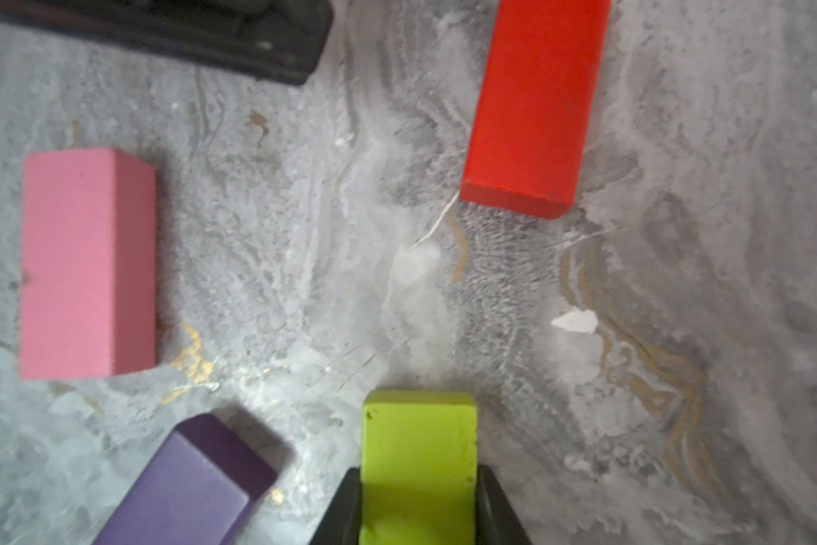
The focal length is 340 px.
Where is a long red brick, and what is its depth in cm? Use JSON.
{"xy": [531, 102], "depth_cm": 8.9}
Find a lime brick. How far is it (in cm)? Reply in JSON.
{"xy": [420, 447], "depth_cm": 8.2}
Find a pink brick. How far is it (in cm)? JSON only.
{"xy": [88, 264], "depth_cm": 9.2}
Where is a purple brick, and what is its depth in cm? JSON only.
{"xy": [166, 520], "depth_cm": 8.7}
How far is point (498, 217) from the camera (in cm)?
10.3
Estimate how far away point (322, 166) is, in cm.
10.6
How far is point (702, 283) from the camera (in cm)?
9.8
